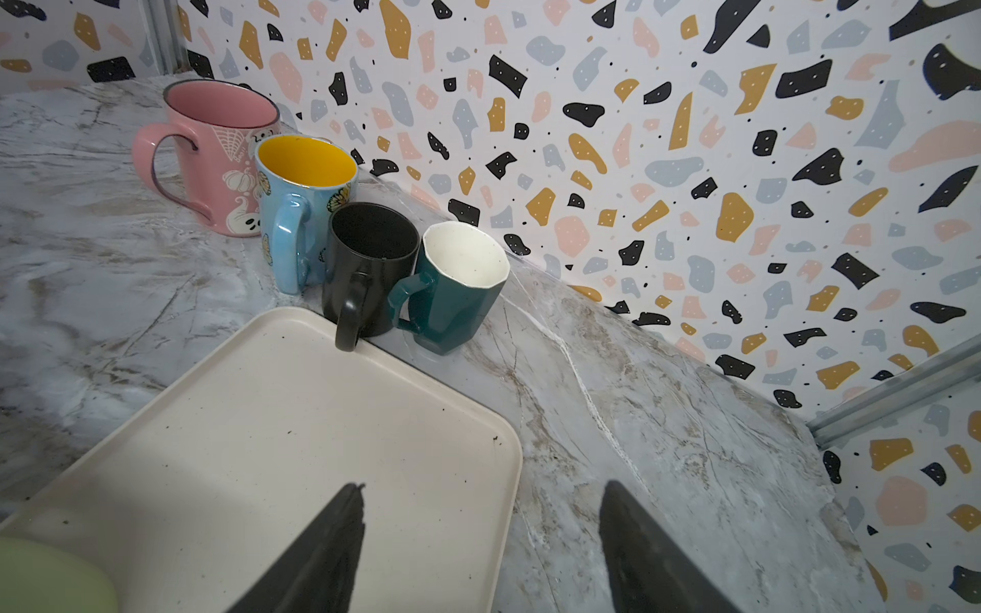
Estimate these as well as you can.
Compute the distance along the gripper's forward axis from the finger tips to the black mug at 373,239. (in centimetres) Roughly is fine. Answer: It's 28 cm.
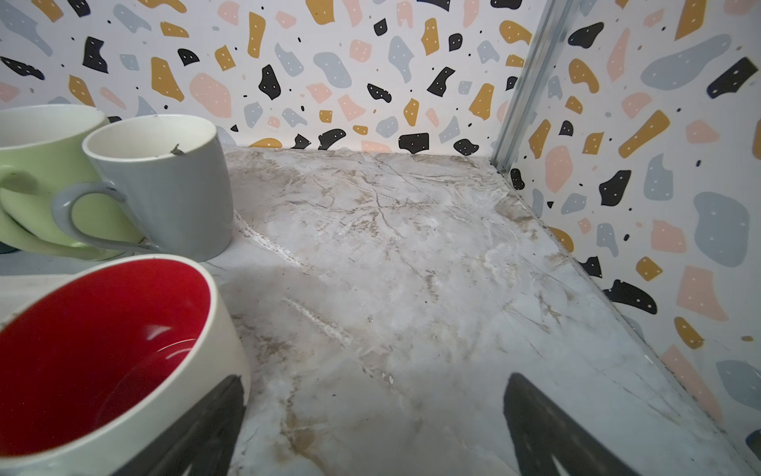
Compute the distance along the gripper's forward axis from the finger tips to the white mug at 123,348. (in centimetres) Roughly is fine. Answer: It's 6 cm.
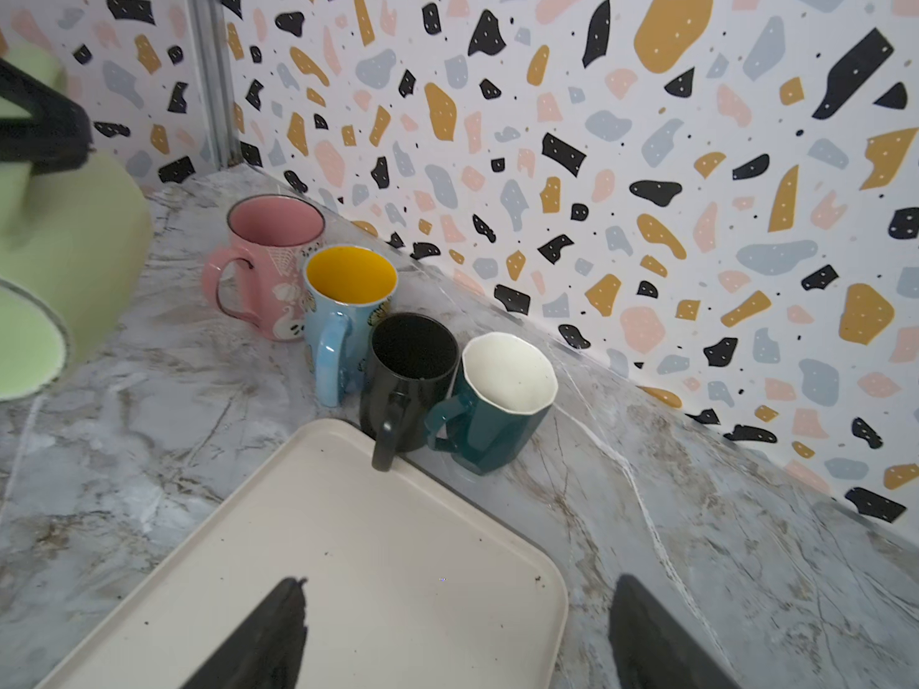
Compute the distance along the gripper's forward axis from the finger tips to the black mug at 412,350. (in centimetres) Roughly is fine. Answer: It's 31 cm.
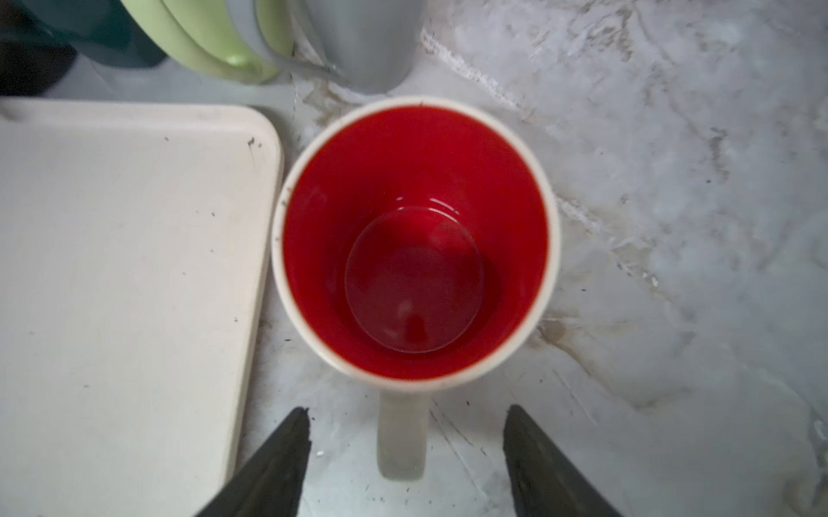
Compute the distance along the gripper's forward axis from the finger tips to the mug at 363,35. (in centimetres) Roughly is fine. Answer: It's 11 cm.
